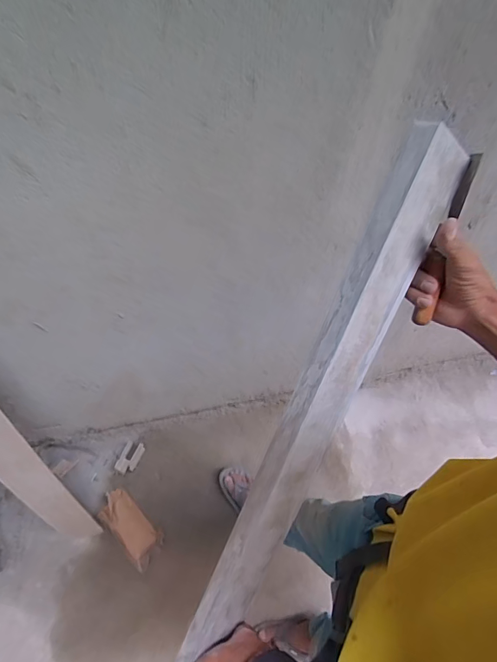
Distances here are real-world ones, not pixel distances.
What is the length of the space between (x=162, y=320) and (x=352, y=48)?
24.58 inches

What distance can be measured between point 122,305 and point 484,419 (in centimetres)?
145.8

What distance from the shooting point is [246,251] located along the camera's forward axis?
2.696ft

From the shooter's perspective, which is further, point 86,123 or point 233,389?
point 233,389

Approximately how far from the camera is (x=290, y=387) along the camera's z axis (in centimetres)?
137.4

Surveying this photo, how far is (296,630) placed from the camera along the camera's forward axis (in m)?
1.072

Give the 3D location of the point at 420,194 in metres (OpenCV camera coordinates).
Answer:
(0.158, -0.124, 0.370)

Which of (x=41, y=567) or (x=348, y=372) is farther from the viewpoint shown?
(x=41, y=567)

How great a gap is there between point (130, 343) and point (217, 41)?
0.654 meters

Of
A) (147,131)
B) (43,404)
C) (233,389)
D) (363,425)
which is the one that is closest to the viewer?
(147,131)

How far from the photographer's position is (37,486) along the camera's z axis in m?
0.950

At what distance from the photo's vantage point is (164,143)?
23.84 inches

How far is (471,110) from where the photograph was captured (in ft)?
2.536

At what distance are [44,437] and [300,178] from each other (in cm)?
106.2

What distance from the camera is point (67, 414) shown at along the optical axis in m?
1.138

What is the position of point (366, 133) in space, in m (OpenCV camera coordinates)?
(0.206, -0.345, 0.709)

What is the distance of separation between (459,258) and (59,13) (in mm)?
523

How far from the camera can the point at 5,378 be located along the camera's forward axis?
93.6cm

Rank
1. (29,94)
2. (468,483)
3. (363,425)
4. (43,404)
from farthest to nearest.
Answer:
(363,425) > (43,404) > (29,94) > (468,483)

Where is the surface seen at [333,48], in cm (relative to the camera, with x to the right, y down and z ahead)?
(11.9, -39.4, 57.1)

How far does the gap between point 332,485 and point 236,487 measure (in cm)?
36.5

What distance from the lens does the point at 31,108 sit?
53.0cm

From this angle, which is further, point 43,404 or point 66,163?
point 43,404
